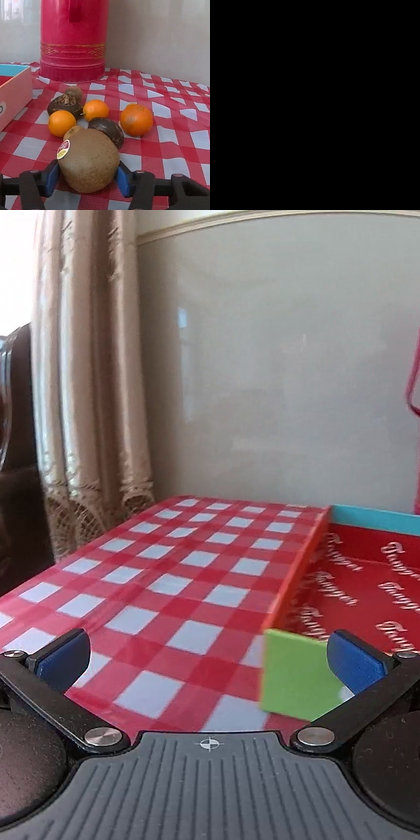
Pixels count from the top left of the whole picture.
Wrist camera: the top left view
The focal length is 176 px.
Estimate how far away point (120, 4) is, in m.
0.364
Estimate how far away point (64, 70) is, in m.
0.327
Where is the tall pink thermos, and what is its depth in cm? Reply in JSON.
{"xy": [72, 21], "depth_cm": 27.2}
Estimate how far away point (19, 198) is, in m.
0.136
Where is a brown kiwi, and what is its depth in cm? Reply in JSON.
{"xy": [89, 160], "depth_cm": 12.2}
